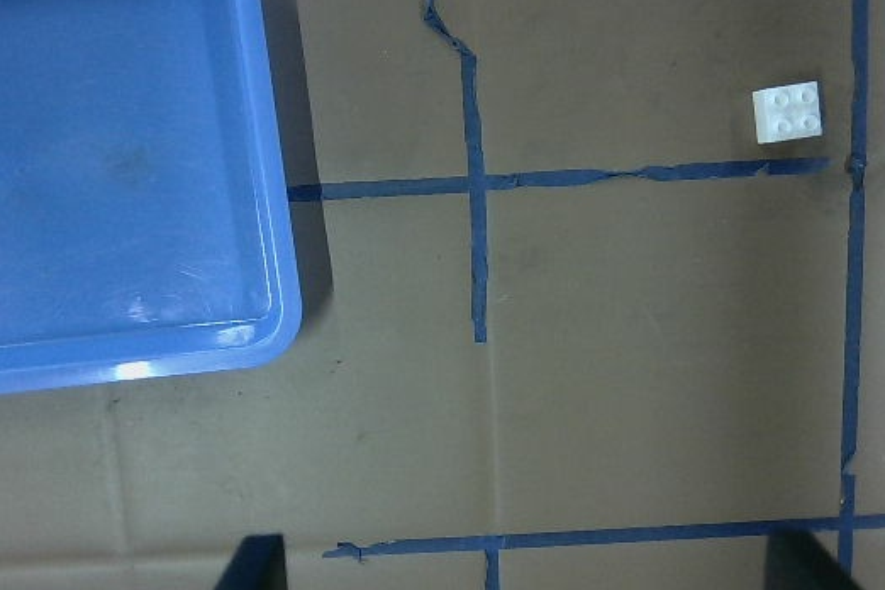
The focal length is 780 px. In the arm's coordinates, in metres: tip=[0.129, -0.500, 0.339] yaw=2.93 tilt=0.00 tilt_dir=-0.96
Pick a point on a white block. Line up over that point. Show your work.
White block: pixel (785, 111)
Going straight down, the gripper lands at: (484, 306)
Offset right in the image ~ 0.179 m
Offset up in the image ~ 0.117 m
Image right, in the arm's axes = (cos(yaw), sin(yaw)) = (cos(2.93), sin(2.93)) = (-0.978, 0.210)
Image up, in the arm's axes = (-sin(yaw), cos(yaw)) = (-0.210, -0.978)
Move = offset right * image right + offset up * image up = 0.179 * (-0.978, 0.210) + 0.117 * (-0.210, -0.978) = (-0.200, -0.077) m
Target = tip + move = (0.129, -0.500) + (-0.200, -0.077) = (-0.071, -0.577) m
Distance to move = sqrt((-0.200)**2 + (-0.077)**2) = 0.214 m
Lined up already (within 0.02 m)? 0.214 >= 0.02, so no
